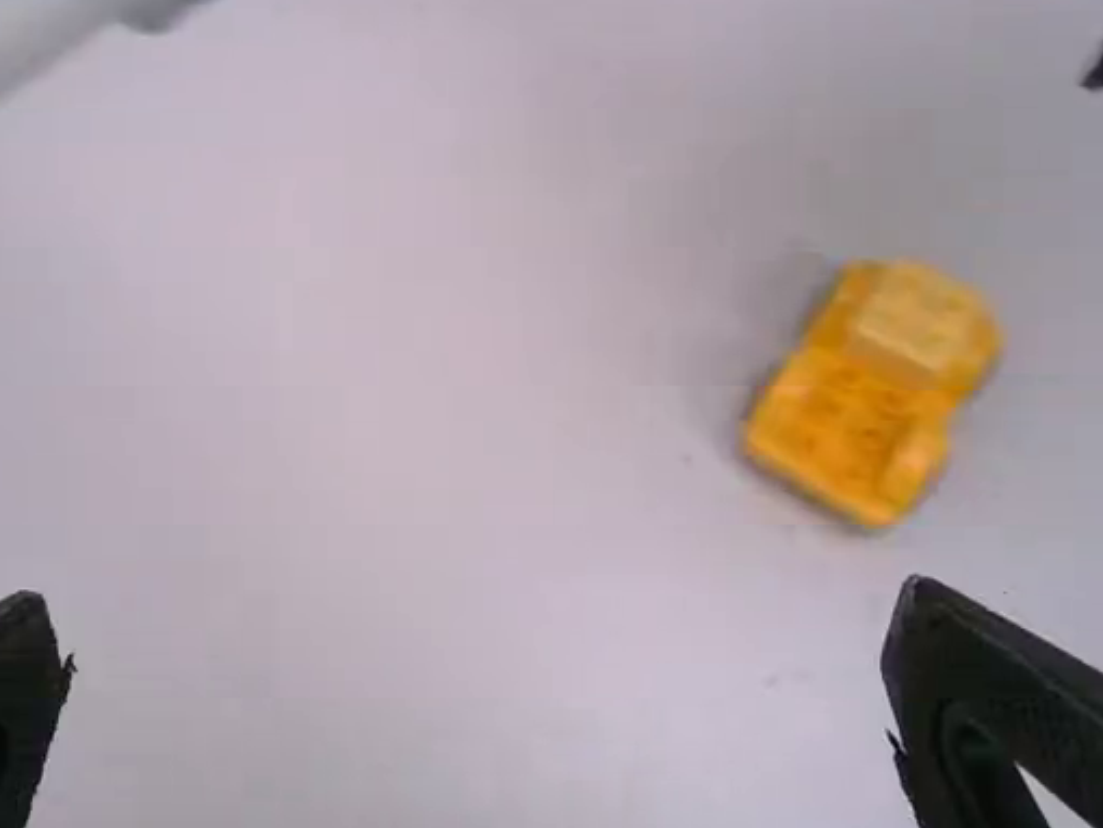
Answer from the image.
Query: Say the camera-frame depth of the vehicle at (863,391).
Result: 11.3 in.
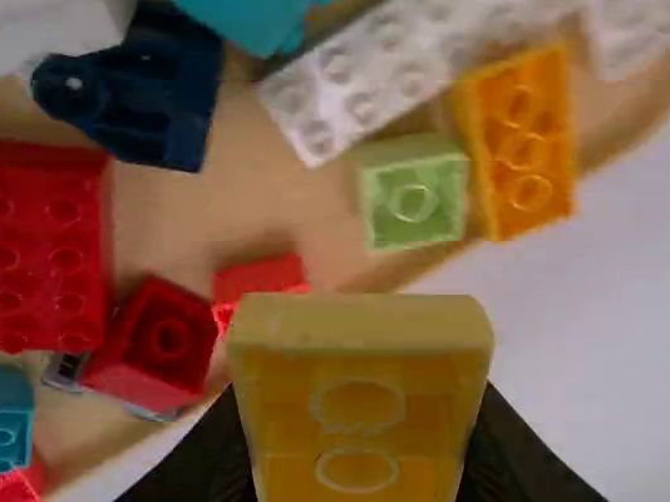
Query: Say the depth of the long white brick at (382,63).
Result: 5.8 in.
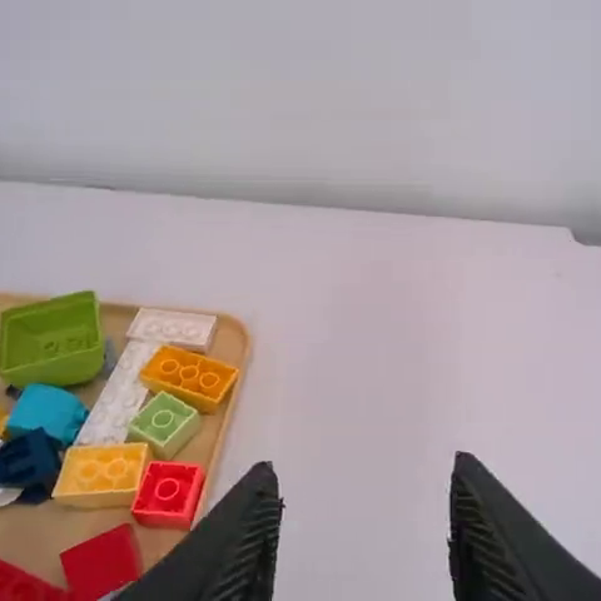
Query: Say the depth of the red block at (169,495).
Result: 11.4 in.
